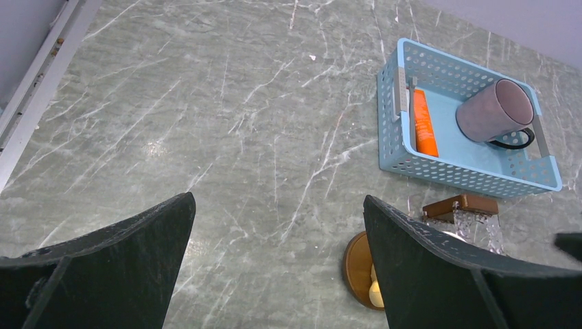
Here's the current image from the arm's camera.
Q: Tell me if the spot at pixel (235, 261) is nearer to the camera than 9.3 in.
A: No
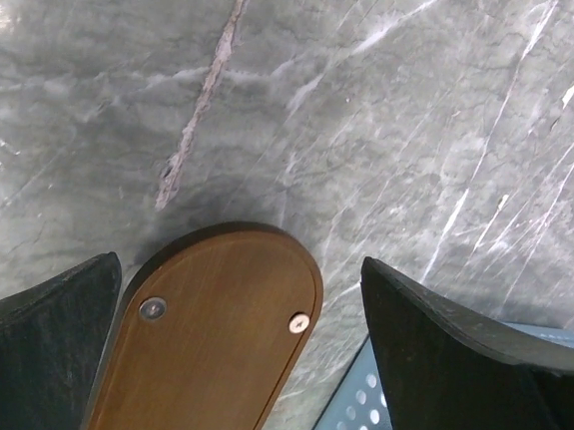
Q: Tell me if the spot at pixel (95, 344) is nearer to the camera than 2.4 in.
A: No
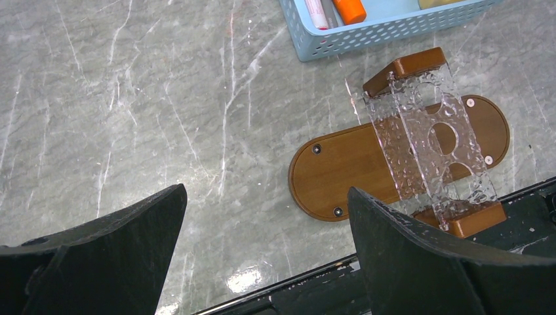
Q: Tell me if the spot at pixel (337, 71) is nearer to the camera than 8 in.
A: No
